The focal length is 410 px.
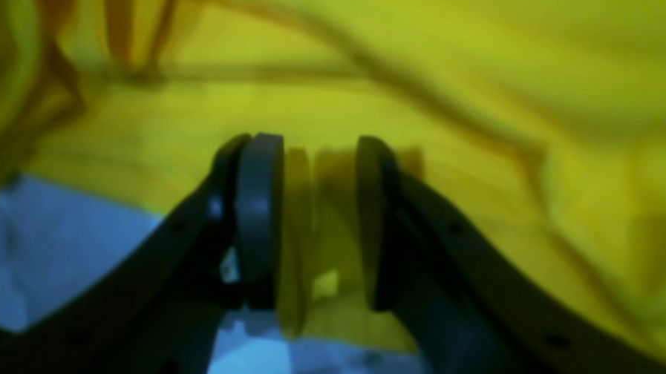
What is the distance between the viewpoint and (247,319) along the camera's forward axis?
0.674ft

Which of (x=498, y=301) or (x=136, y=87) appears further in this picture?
(x=136, y=87)

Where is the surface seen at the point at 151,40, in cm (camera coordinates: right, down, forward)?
(-7.8, -6.3, 17.3)

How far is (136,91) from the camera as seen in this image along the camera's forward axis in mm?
189

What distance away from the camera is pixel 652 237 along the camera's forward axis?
0.14 metres

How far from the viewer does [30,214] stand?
235 mm

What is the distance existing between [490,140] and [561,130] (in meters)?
0.02

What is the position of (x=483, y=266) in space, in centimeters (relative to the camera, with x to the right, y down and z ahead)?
(2.6, 1.4, 7.1)

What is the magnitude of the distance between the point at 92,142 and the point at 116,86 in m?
0.03

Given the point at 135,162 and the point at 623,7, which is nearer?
the point at 623,7

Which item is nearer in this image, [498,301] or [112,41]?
[498,301]

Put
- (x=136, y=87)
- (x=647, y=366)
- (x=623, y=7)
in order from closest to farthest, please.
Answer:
(x=647, y=366), (x=623, y=7), (x=136, y=87)

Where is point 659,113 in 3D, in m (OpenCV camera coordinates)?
(0.105, -0.024, 0.135)

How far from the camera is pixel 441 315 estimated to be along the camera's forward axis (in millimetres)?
76

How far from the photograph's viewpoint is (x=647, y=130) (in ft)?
0.45

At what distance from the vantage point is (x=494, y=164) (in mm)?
156

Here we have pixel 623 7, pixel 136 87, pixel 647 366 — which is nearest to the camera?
pixel 647 366

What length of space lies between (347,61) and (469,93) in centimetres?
4.6

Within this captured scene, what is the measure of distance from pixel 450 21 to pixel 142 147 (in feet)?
0.48

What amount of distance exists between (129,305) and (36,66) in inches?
6.75

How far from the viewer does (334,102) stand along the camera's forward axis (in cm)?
16.6

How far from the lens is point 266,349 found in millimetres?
206
